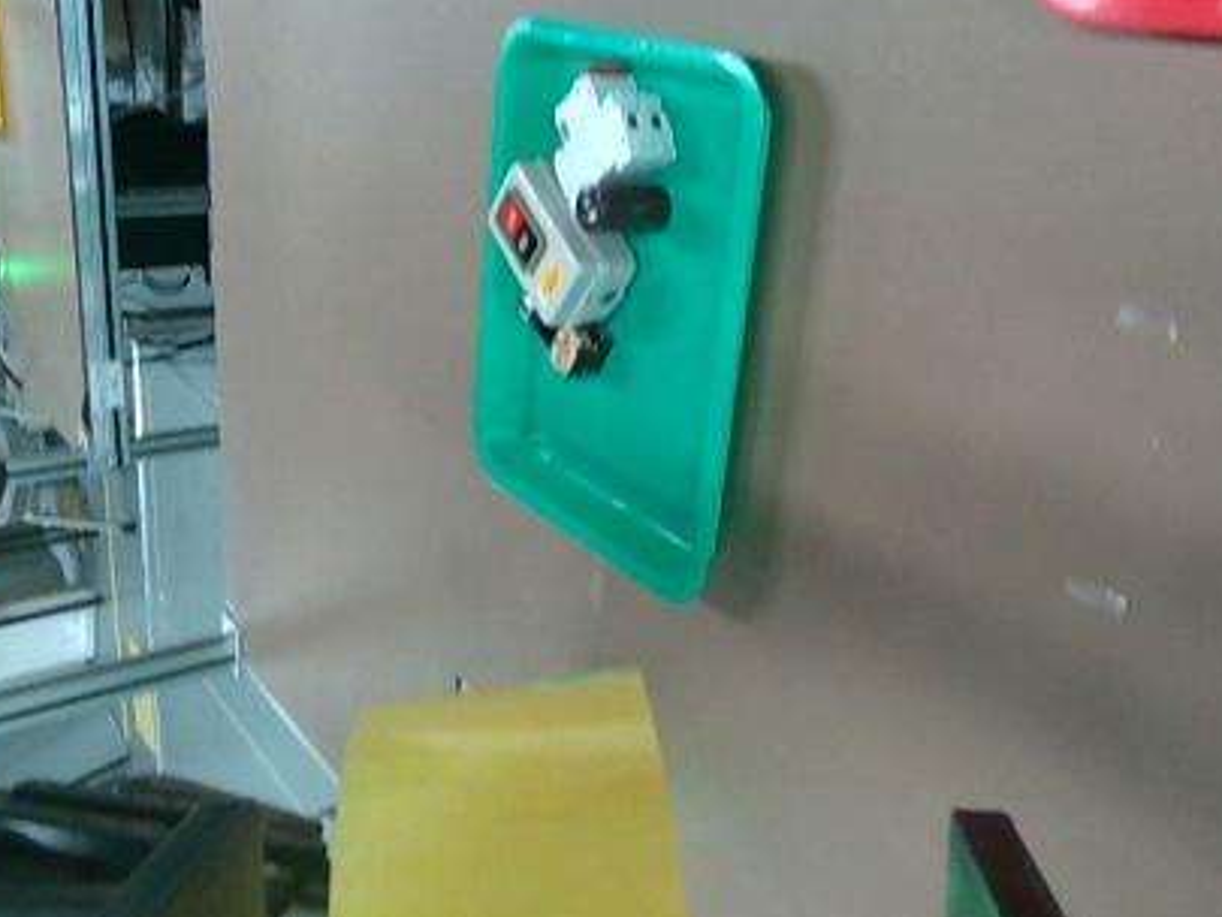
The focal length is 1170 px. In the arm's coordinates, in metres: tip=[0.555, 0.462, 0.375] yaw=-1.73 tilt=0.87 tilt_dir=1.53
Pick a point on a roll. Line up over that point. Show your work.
Roll: at (514, 906)
Going straight down, the gripper lands at: (671, 811)
Offset right in the picture ≈ -0.010 m
Offset up in the picture ≈ -0.011 m
Picture right, in the arm's axes = (cos(yaw), sin(yaw)) = (cos(-1.73), sin(-1.73)) = (-0.159, -0.987)
Picture up, in the arm's axes = (-sin(yaw), cos(yaw)) = (0.987, -0.159)
Move = offset right · picture right + offset up · picture up = -0.010 · (-0.159, -0.987) + (-0.011) · (0.987, -0.159) = (-0.009, 0.012) m
Target = tip + move = (0.555, 0.462) + (-0.009, 0.012) = (0.546, 0.474) m
Length of the move = √((-0.009)² + 0.012²) = 0.015 m
Lined up before moving (within 0.02 m)? 0.015 < 0.02, so yes
